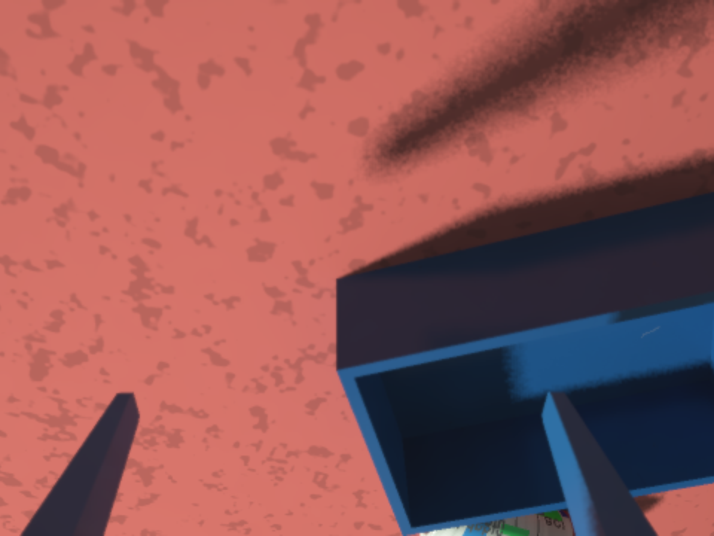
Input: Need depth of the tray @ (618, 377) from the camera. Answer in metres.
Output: 0.198 metres
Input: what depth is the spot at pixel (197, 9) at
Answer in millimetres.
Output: 135 millimetres
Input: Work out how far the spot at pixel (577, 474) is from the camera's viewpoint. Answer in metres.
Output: 0.116 metres
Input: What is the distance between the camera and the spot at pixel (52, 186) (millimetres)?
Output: 158 millimetres
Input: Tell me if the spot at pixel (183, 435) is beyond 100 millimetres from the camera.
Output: yes
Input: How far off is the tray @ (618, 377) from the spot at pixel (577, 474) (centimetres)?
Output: 9.1 centimetres
